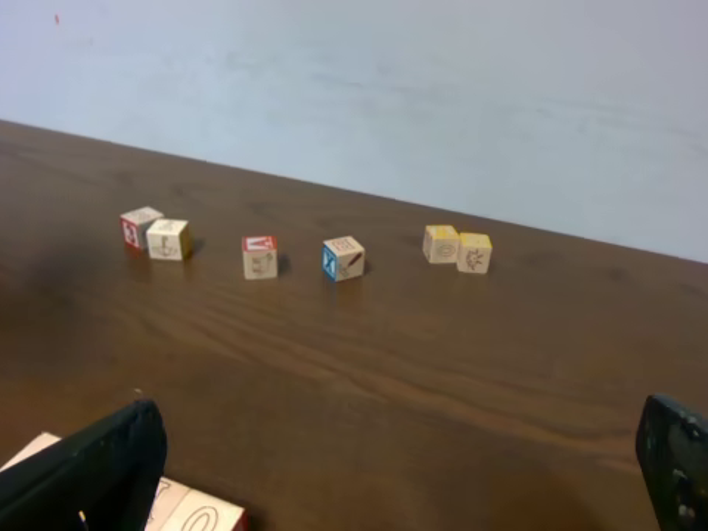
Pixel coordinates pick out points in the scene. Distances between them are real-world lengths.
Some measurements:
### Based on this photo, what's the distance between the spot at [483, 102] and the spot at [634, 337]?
Roughly 294 mm in a straight line.

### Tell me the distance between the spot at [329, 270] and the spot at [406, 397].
Close to 160 mm.

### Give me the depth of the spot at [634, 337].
Estimated at 398 mm.

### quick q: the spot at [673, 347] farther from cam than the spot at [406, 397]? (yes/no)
Yes

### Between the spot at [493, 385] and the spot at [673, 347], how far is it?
Looks like 179 mm.

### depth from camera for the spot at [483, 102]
I'd say 525 mm.

